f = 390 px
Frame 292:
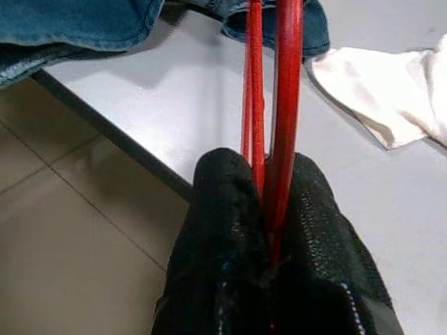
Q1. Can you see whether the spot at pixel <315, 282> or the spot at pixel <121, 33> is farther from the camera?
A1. The spot at pixel <121, 33>.

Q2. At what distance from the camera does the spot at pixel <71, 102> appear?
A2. 10.1 in.

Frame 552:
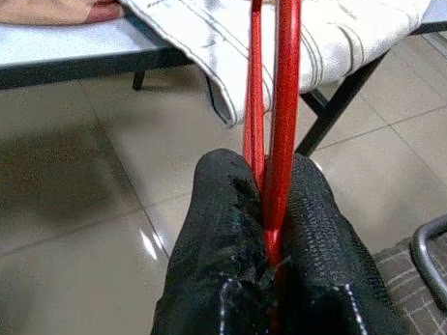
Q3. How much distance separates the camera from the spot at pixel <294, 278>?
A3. 2.4 in.

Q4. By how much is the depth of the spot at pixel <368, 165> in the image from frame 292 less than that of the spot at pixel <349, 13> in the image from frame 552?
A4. 2.6 in.

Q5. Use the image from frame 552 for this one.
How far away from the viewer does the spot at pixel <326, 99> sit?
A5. 27.5 in.

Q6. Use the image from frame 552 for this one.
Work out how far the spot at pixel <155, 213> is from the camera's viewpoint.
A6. 39.1 in.

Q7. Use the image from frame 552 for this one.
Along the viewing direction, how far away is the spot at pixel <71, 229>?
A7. 35.9 in.

